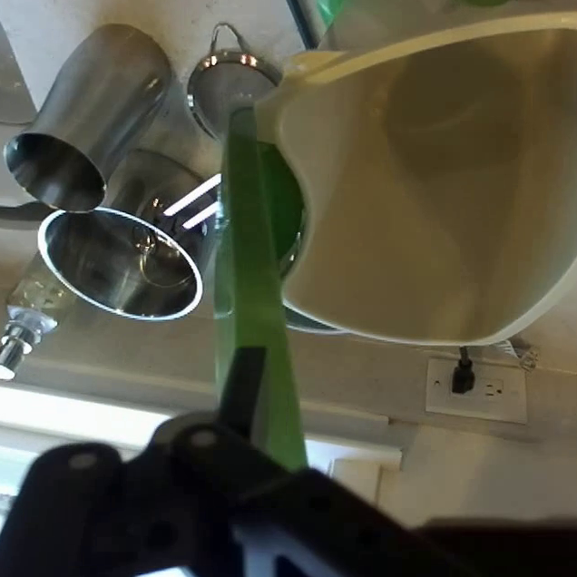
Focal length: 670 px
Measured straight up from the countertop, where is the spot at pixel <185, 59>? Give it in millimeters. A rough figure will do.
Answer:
approx. 0 mm
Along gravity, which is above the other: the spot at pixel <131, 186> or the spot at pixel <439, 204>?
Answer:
the spot at pixel <439, 204>
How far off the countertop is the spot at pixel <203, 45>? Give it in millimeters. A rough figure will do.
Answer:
approx. 0 mm
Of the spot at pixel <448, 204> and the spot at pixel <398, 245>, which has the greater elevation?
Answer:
the spot at pixel <398, 245>
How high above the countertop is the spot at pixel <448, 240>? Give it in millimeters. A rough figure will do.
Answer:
approx. 116 mm
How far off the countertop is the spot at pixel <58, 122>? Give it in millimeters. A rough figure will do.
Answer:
approx. 137 mm
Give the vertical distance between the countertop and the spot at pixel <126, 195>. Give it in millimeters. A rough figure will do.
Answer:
approx. 69 mm
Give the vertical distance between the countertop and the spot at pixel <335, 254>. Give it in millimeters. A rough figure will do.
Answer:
approx. 176 mm
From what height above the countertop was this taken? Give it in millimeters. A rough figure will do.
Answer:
approx. 514 mm
